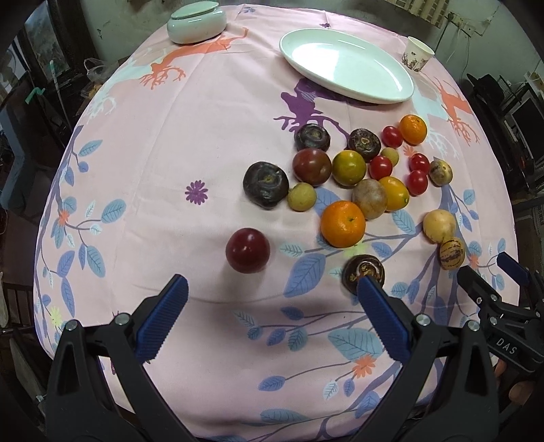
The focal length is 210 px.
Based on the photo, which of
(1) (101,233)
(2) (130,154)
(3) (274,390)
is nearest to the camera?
(3) (274,390)

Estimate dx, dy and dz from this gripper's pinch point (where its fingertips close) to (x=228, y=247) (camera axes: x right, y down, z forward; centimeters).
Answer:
(-3.6, -0.9, 4.2)

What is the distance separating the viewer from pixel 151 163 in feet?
0.73

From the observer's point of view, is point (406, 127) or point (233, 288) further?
point (406, 127)

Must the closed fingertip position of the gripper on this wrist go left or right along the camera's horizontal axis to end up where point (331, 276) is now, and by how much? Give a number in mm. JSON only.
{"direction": "right", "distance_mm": 59}

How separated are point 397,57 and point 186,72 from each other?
0.50 m

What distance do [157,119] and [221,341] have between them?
0.953ft

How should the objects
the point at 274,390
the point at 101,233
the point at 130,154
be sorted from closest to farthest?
1. the point at 274,390
2. the point at 101,233
3. the point at 130,154

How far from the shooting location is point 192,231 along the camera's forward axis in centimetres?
20.2

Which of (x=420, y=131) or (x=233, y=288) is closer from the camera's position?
(x=233, y=288)

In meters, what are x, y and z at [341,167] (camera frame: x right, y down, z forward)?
(0.072, -0.050, 0.204)

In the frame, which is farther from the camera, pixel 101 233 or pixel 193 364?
pixel 101 233

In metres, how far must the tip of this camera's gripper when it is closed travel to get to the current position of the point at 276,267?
0.07

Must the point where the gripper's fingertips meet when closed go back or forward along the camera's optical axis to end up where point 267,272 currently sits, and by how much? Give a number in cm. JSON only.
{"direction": "forward", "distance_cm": 6.3}

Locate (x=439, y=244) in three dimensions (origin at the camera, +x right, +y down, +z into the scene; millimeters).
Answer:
(224, 38, 211)

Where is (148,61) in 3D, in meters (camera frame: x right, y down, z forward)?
(-0.261, -0.327, 0.290)

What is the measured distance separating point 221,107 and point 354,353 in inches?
13.26

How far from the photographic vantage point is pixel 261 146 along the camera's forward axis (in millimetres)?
237

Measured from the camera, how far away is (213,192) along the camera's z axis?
216 mm

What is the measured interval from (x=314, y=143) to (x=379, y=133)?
119 mm

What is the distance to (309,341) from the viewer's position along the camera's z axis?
0.17 meters

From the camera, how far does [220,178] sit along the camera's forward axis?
22.2 cm

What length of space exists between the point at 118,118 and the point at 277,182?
28.4 centimetres

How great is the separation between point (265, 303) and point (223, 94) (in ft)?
0.91

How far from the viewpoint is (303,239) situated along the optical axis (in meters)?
0.20

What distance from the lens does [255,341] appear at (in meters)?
0.17

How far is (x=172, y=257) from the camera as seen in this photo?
0.19 metres
